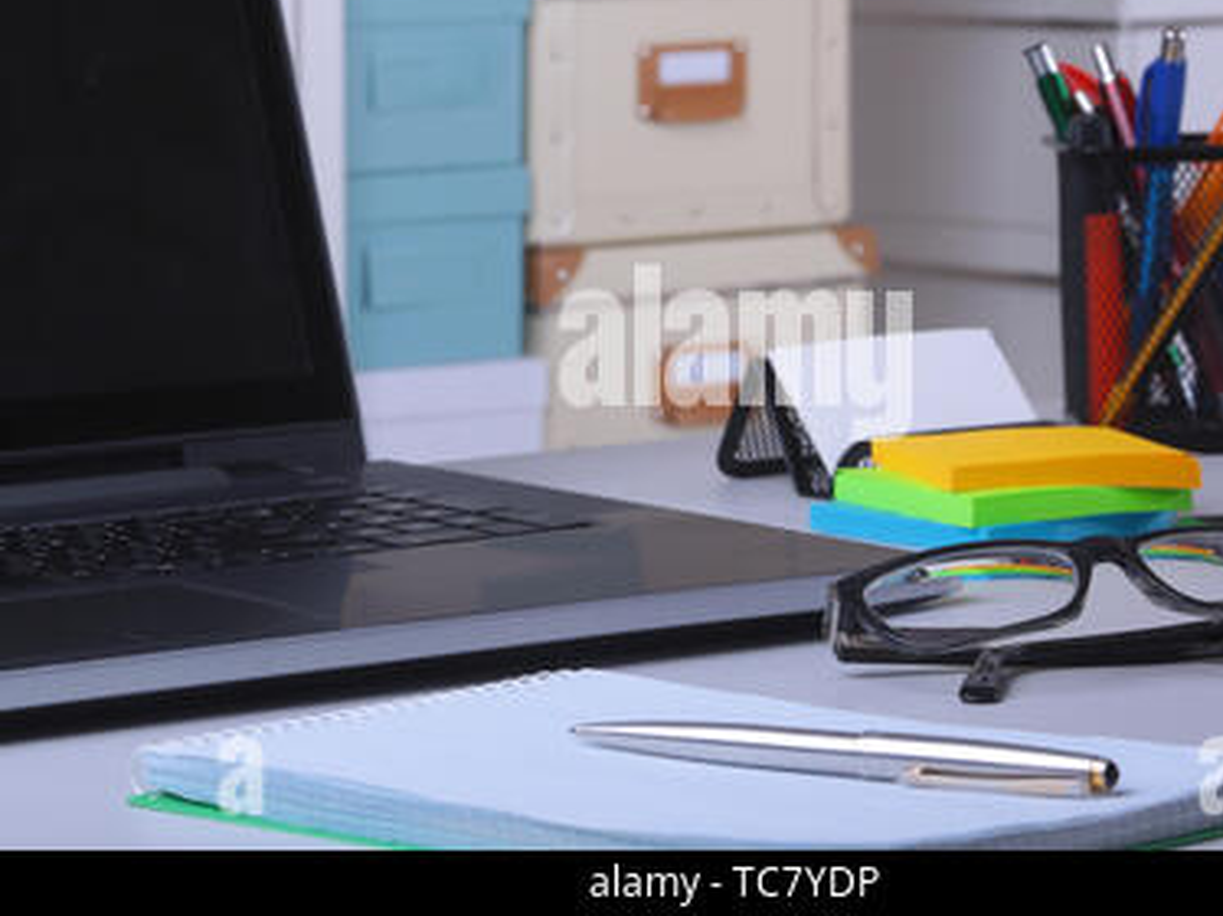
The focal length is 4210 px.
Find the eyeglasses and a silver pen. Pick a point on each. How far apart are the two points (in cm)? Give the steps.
Eyeglasses: at (1061, 580), depth ≈ 102.2 cm
Silver pen: at (861, 757), depth ≈ 86.8 cm
Difference across the image ≈ 6.1 cm
Depth difference = 102.2 - 86.8 = 15.4 cm
Straight-line distance = √(difference across the image² + depth difference²) = √(6.1² + 15.4²) = 16.6 cm
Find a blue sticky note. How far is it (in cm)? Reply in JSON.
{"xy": [969, 534], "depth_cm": 114.3}
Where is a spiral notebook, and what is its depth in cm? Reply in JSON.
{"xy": [645, 799], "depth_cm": 85.2}
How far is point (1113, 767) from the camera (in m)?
0.854
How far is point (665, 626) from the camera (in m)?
1.007
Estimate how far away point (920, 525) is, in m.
1.158
